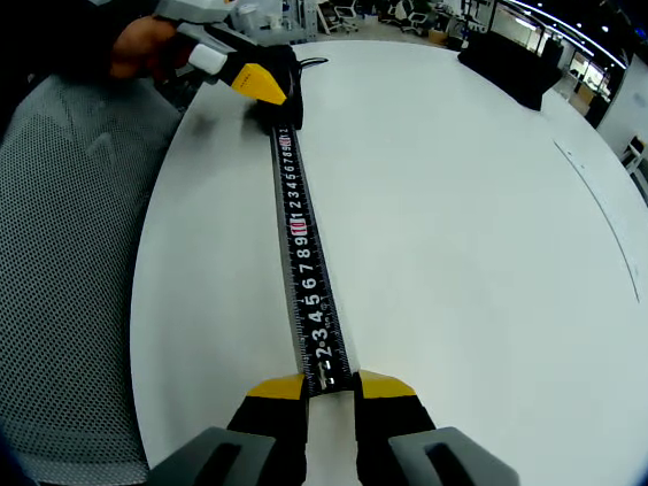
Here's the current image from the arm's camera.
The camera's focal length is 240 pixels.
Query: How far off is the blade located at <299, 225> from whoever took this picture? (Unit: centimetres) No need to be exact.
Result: roughly 16cm
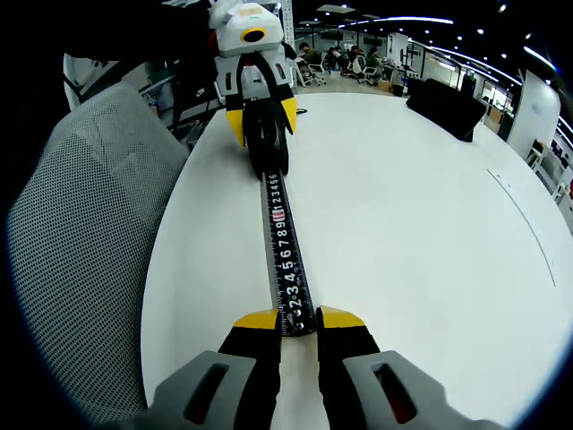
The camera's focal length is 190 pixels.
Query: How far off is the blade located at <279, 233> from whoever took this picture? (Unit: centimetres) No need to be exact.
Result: roughly 16cm
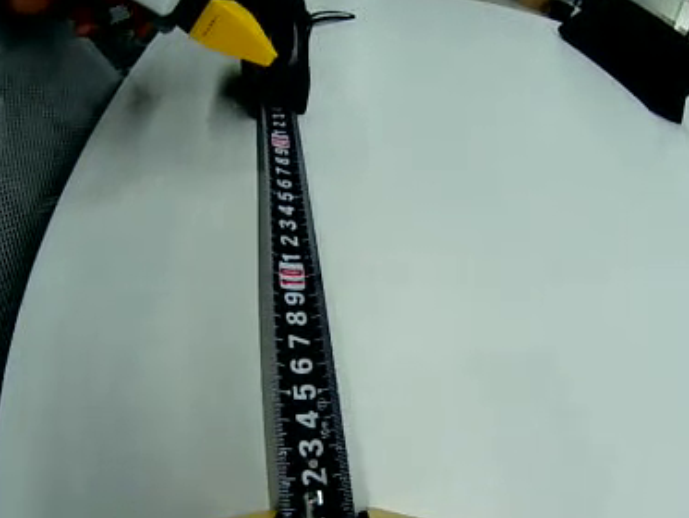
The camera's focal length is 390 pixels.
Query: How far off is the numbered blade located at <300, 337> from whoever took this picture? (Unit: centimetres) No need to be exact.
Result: roughly 14cm
